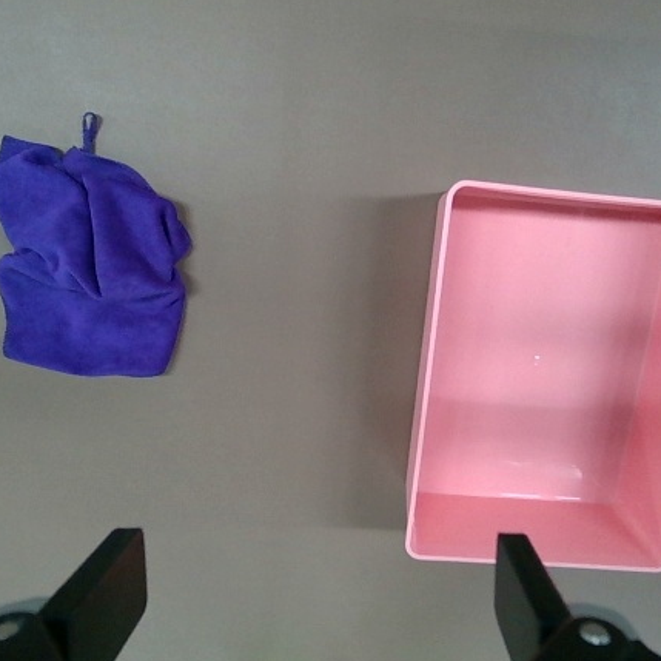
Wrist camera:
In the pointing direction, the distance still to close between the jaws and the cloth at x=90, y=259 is 0.353 m.
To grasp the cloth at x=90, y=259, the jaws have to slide left.
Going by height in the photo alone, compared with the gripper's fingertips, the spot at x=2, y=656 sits lower.
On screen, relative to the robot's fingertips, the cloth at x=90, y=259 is higher.
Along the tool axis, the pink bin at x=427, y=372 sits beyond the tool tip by 0.328 m.
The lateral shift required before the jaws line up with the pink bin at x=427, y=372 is 0.064 m right.
